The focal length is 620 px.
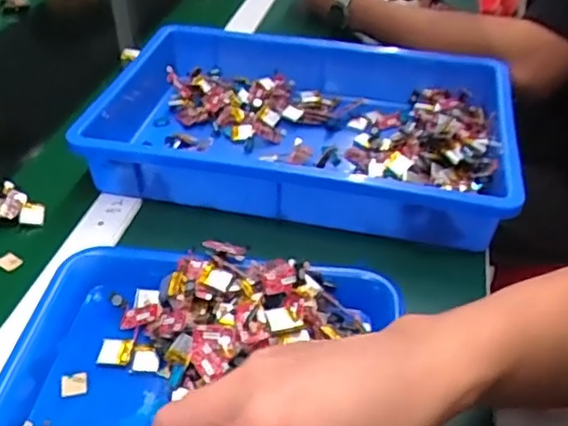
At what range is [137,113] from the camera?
0.65 metres

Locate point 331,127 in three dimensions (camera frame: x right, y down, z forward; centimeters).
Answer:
(4.8, -8.6, 63.1)

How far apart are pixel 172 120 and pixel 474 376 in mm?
439

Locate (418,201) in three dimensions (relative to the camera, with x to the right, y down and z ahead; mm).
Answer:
(102, -8, 475)

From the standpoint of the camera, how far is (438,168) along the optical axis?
553 mm

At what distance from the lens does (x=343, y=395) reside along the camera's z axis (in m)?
0.26

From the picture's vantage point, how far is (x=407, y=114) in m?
0.64

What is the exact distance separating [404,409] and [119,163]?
1.117 ft

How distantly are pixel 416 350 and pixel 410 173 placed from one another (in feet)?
0.95

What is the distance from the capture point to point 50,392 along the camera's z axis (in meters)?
0.40

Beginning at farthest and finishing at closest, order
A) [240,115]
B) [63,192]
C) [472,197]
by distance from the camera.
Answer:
[63,192]
[240,115]
[472,197]

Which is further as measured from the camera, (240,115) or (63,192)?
(63,192)

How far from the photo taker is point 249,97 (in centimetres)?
63.8

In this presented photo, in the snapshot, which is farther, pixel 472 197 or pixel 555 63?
pixel 555 63

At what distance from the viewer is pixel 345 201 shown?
1.624 ft

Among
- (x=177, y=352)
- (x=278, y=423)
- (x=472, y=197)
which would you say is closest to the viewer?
(x=278, y=423)

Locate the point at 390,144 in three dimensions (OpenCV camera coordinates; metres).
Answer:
(0.101, -0.064, 0.592)

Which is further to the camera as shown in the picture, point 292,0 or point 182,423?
point 292,0

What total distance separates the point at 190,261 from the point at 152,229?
99 mm

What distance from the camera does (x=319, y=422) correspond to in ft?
0.84

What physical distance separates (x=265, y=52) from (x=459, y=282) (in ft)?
1.08

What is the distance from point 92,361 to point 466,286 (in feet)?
0.92

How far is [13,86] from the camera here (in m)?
1.61
